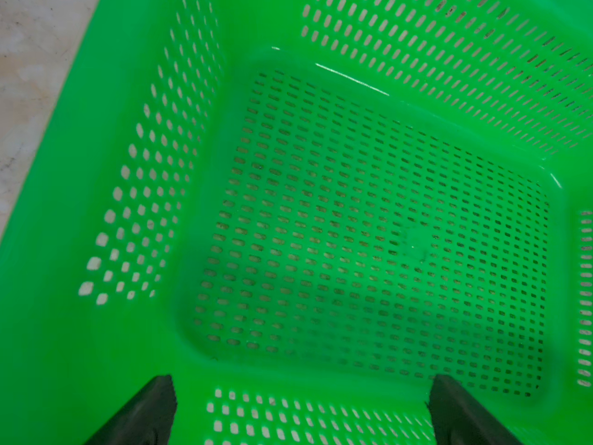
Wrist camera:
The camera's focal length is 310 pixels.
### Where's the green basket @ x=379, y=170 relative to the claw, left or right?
right

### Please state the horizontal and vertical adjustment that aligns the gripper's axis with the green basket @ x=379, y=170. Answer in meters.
right by 0.052, up by 0.021

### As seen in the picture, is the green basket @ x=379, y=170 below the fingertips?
no

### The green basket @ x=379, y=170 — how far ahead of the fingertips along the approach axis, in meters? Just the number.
0.140

